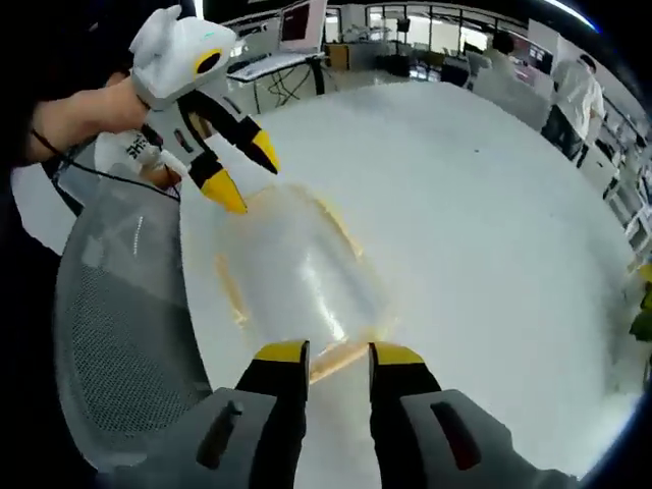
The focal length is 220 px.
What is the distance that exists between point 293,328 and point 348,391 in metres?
0.09

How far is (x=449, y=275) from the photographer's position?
0.752 ft

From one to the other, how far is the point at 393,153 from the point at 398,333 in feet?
1.03

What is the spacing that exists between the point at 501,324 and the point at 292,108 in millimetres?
702

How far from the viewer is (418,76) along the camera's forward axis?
10.609 feet

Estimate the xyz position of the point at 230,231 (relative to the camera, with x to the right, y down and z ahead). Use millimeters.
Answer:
(-150, -23, 288)

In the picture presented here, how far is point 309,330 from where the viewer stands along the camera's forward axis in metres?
0.21

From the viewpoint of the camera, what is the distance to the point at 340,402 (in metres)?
0.17

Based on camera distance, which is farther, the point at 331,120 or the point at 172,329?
the point at 331,120

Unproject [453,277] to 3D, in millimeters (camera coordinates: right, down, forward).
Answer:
(143, 36, 227)

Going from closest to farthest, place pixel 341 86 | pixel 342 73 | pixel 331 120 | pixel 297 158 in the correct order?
pixel 297 158 < pixel 331 120 < pixel 341 86 < pixel 342 73

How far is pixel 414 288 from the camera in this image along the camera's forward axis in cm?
22.5

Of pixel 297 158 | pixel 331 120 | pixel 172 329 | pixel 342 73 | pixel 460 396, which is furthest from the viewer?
pixel 342 73

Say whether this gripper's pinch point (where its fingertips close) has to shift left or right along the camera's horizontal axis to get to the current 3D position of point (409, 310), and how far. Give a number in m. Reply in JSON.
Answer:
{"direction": "right", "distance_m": 0.069}

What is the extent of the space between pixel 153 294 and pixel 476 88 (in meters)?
1.53

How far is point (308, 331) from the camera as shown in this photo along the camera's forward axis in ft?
0.68

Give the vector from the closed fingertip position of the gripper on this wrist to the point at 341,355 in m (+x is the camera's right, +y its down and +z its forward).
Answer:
(-0.004, 0.051, 0.066)

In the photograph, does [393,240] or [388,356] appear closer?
[388,356]

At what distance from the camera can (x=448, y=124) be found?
0.45 metres

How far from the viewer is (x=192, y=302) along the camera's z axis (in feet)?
0.76

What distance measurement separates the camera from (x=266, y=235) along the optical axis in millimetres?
279

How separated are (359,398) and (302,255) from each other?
0.17 metres

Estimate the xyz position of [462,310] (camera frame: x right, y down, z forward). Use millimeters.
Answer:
(144, 71, 205)

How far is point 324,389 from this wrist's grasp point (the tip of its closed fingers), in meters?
0.10

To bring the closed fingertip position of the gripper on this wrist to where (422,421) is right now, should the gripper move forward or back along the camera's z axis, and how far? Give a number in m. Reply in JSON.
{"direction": "back", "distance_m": 0.084}

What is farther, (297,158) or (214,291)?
(297,158)

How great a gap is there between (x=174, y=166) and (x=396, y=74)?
16.460ft
